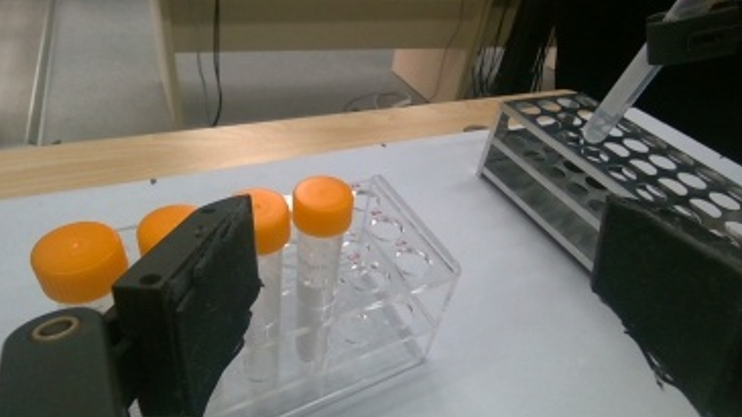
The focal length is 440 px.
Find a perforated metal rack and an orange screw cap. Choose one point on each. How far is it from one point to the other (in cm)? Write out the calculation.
Perforated metal rack: at (555, 171), depth ≈ 33.4 cm
Orange screw cap: at (271, 212), depth ≈ 13.8 cm
Gap in the image plane ≈ 17.0 cm
Depth gap = 33.4 − 13.8 = 19.6 cm
Total distance = √(gap in the image plane² + depth gap²) = √(17.0² + 19.6²) = 25.9 cm
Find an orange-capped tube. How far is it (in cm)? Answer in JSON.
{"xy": [163, 218], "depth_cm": 11.8}
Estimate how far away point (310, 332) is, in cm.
17.4
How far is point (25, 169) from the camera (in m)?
0.35
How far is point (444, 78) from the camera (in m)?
1.90
